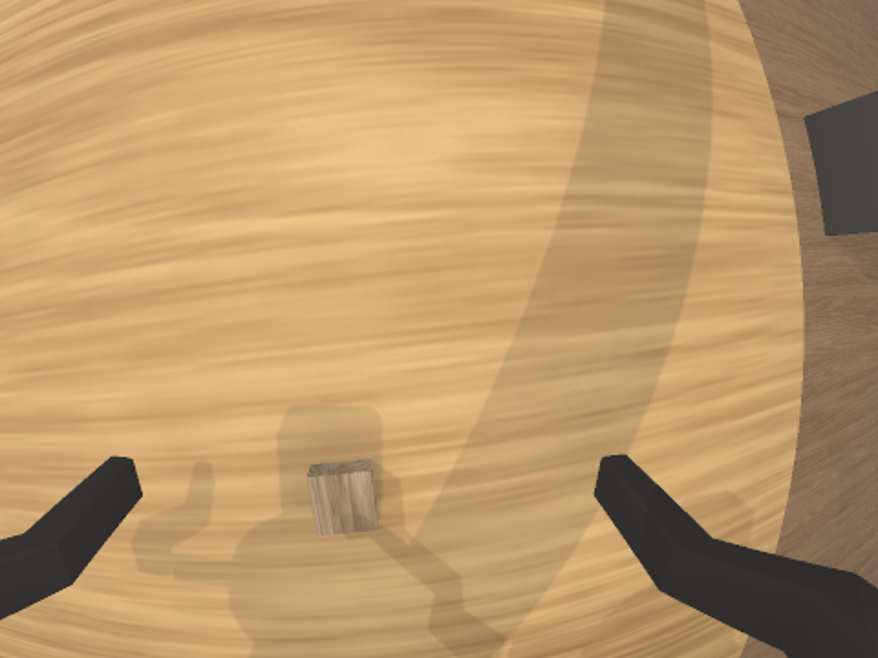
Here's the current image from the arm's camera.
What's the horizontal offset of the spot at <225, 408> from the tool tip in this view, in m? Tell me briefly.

Estimate: 0.050 m to the left.

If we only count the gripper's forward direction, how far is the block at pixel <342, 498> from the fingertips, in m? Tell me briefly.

Close to 0.049 m.

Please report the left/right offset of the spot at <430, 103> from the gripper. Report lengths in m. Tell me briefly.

0.020 m to the right, approximately.

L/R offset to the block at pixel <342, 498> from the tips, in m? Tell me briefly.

Around 0.009 m to the left.

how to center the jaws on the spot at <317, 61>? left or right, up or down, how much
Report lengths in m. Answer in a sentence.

Adjust 0.019 m to the left and 0.109 m up.

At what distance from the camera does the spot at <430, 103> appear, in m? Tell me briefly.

Somewhere near 0.141 m.

